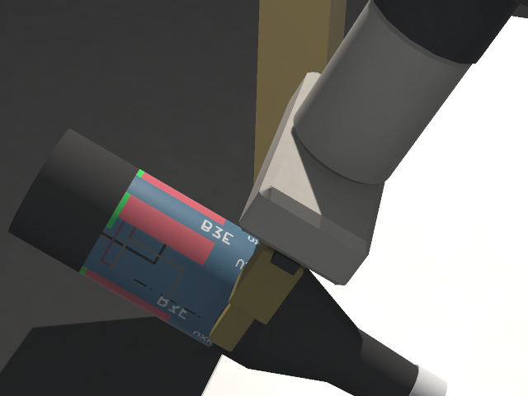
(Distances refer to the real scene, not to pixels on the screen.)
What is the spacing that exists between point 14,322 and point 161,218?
1.55 meters

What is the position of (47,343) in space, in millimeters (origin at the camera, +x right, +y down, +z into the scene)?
(-365, 246, 2021)

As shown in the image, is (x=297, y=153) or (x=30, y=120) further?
(x=30, y=120)

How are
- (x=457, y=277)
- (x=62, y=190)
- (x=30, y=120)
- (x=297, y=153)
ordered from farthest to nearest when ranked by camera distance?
(x=30, y=120)
(x=457, y=277)
(x=62, y=190)
(x=297, y=153)

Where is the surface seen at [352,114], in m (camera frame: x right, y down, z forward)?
(0.038, -0.036, 0.518)

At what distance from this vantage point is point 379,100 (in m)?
0.51

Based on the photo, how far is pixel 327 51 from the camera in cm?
168.3

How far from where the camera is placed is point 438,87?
51.0 cm

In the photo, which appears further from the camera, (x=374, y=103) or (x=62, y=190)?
(x=62, y=190)

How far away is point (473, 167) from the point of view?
1.16 metres

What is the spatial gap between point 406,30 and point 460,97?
78.8 centimetres

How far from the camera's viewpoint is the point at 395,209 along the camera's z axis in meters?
1.10

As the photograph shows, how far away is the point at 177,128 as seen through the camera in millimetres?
2592

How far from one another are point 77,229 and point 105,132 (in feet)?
6.62

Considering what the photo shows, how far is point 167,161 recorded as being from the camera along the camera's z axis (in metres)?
2.49

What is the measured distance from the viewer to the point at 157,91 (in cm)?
271.9

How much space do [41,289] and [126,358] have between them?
24.0 centimetres
